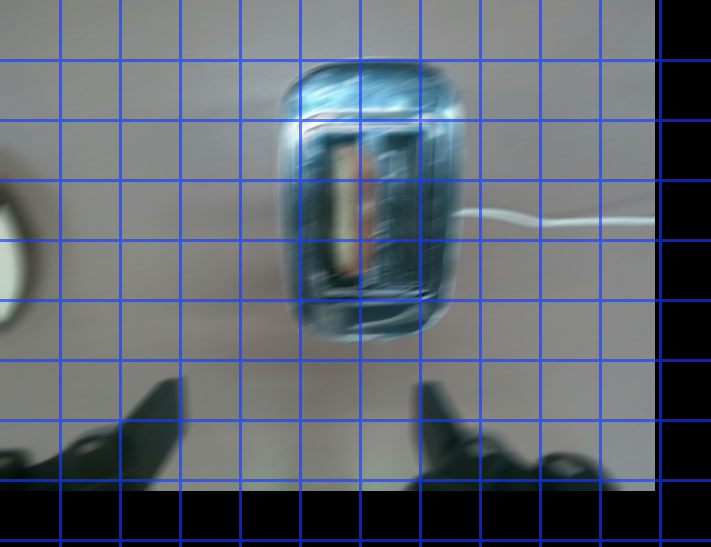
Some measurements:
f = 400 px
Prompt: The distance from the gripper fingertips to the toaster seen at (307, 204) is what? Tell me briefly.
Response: Around 8.2in, I'd say.

